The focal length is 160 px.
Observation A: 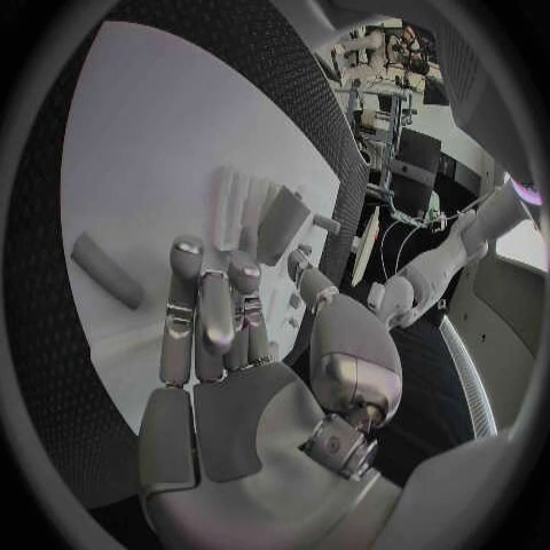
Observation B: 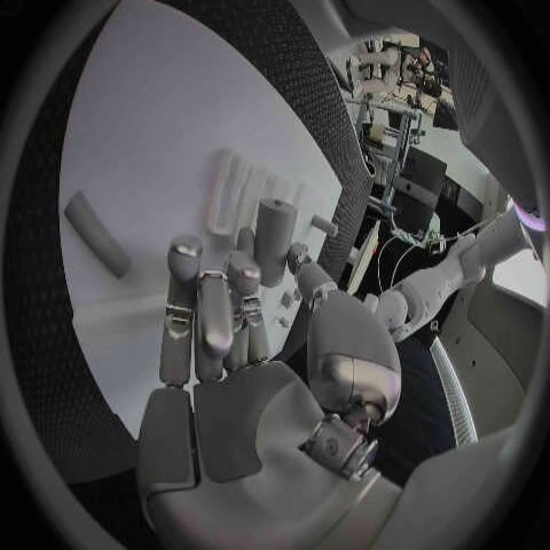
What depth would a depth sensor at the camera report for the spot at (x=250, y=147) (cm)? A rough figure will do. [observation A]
12cm

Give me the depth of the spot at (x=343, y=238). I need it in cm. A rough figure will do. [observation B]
43cm

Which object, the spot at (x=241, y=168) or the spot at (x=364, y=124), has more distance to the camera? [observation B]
the spot at (x=364, y=124)

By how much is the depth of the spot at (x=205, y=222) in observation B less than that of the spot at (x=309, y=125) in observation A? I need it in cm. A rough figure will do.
5cm

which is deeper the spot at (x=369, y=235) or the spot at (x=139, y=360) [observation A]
the spot at (x=369, y=235)

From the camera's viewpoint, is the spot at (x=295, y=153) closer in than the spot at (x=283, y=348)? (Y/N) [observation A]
Y

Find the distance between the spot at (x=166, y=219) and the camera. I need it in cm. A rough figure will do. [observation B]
9cm

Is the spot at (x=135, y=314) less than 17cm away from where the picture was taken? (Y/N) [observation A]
Y

